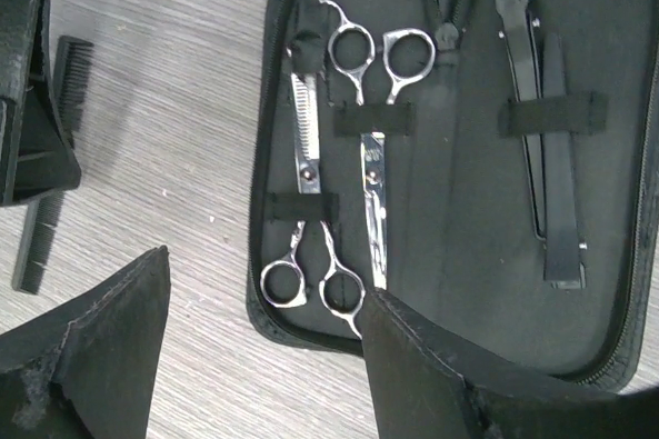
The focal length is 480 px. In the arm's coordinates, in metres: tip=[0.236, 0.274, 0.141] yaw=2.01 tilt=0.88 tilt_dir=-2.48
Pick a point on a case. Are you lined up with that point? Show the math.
Case: pixel (480, 136)
Spot straight below the gripper: (321, 264)
Offset right in the image ≈ 0.083 m
Offset up in the image ≈ 0.070 m
Image right, in the arm's axes = (cos(yaw), sin(yaw)) = (cos(2.01), sin(2.01)) = (-0.425, 0.905)
Image up, in the arm's axes = (-sin(yaw), cos(yaw)) = (-0.905, -0.425)
Move = offset right · image right + offset up · image up = 0.083 · (-0.425, 0.905) + 0.070 · (-0.905, -0.425) = (-0.099, 0.045) m
New position = tip + move = (0.236, 0.274) + (-0.099, 0.045) = (0.137, 0.319) m
Length of the move = √((-0.099)² + 0.045²) = 0.109 m
Lined up (within 0.02 m)? 0.109 ≥ 0.02, so no
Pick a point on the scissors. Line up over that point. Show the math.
Scissors: pixel (372, 139)
Spot straight below the gripper: (321, 264)
Offset right in the image ≈ 0.027 m
Offset up in the image ≈ 0.070 m
Image right, in the arm's axes = (cos(yaw), sin(yaw)) = (cos(2.01), sin(2.01)) = (-0.425, 0.905)
Image up, in the arm's axes = (-sin(yaw), cos(yaw)) = (-0.905, -0.425)
Move = offset right · image right + offset up · image up = 0.027 · (-0.425, 0.905) + 0.070 · (-0.905, -0.425) = (-0.075, -0.005) m
New position = tip + move = (0.236, 0.274) + (-0.075, -0.005) = (0.161, 0.269) m
Length of the move = √((-0.075)² + (-0.005)²) = 0.075 m
Lined up before moving (within 0.02 m)? 0.075 ≥ 0.02, so no
